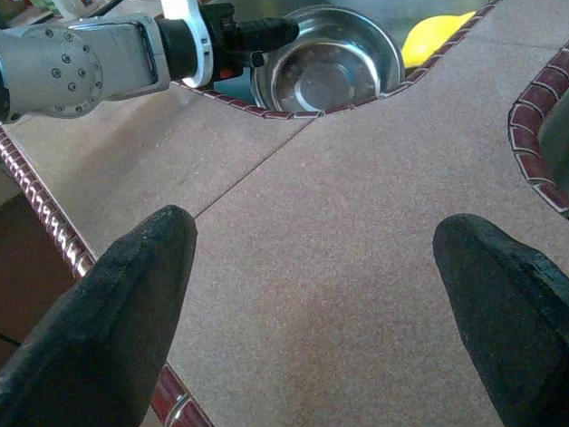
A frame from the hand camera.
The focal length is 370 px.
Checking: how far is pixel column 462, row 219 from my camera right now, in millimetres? ~90 millimetres
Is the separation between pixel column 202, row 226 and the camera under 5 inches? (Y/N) N
